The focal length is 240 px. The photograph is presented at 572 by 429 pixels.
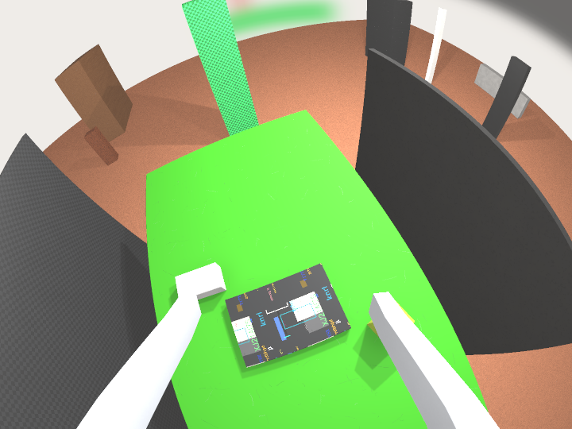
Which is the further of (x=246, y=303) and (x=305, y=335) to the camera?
(x=246, y=303)

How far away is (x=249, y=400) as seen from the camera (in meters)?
0.325

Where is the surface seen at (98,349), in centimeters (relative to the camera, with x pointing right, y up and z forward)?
(-48.6, -34.8, 40.6)

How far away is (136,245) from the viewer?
837 millimetres

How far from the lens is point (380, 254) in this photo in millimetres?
436

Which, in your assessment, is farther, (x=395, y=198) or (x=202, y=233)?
(x=395, y=198)

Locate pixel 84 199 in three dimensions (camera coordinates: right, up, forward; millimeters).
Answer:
(-665, 51, 584)

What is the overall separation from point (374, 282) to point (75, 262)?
2.448ft

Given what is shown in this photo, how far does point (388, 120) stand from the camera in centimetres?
67.2

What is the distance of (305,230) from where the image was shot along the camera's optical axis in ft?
1.590

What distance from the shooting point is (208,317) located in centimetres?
41.5

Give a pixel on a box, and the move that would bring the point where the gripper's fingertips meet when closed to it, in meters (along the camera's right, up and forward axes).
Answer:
(201, 281), offset (-0.162, -0.080, 0.307)

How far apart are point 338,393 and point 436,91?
0.666 metres

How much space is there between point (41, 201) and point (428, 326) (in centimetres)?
93.5

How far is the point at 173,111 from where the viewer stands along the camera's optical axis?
2378 millimetres

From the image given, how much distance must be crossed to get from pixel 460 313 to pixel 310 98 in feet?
6.929

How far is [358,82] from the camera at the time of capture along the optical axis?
2.197 metres

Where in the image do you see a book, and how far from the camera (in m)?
[286, 315], 0.388 m

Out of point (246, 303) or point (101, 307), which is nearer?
point (246, 303)
